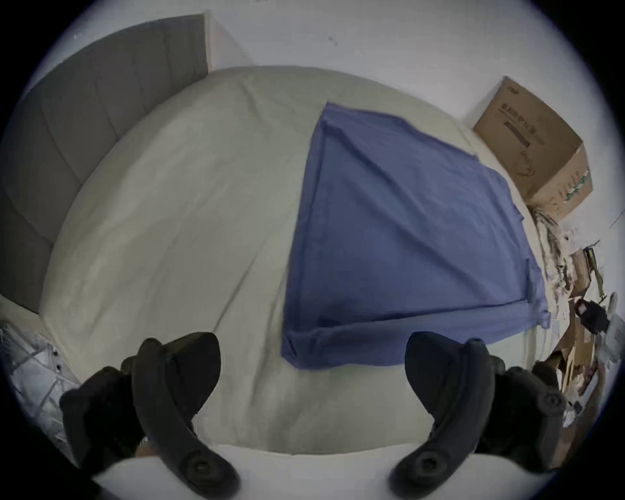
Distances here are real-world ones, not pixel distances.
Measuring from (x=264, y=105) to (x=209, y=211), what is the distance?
0.987 feet

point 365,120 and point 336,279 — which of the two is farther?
point 365,120

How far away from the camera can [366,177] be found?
241 millimetres

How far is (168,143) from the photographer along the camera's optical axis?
9.25 inches

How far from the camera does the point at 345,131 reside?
0.954 feet

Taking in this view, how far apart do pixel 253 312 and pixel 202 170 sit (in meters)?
0.203

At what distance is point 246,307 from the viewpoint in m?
0.149

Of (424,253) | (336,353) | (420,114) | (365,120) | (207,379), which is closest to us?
(207,379)

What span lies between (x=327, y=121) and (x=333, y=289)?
0.314 meters

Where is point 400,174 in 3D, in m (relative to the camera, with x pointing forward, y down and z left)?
(0.260, -0.123, -0.141)

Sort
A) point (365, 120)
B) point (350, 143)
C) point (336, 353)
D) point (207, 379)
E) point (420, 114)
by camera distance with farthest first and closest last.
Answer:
point (420, 114) → point (365, 120) → point (350, 143) → point (336, 353) → point (207, 379)

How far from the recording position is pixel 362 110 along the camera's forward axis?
35.0 centimetres

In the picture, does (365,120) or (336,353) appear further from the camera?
(365,120)

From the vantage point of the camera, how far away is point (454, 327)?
0.523ft

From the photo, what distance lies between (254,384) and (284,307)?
74 mm

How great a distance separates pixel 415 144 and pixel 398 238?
0.289 meters

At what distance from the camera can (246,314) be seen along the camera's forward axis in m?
0.146

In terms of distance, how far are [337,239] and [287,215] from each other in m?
0.059

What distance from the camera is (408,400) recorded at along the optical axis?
0.127m

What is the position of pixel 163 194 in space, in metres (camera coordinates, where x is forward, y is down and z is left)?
(0.187, -0.076, 0.198)

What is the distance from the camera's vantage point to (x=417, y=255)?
19.5 centimetres

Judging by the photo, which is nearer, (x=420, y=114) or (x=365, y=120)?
(x=365, y=120)

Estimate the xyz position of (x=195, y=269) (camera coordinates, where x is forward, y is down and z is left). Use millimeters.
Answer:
(155, 17, 112)
